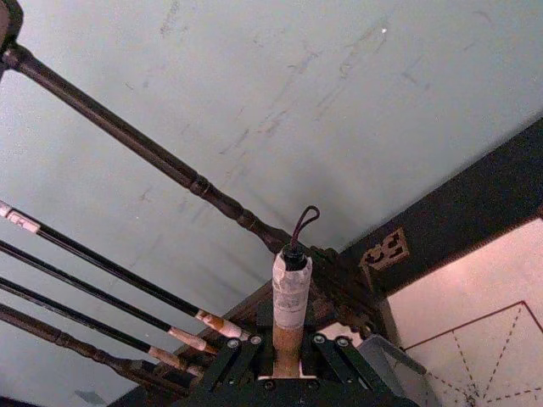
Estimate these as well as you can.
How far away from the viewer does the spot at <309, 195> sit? 36.4 centimetres
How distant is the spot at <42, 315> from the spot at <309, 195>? 49.9 centimetres
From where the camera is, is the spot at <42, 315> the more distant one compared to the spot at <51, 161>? Yes
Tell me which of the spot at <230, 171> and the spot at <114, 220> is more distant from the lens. The spot at <114, 220>
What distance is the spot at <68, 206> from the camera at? 39.4 centimetres
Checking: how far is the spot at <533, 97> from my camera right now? 28.5 centimetres
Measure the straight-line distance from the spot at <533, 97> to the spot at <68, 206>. 48.7 centimetres
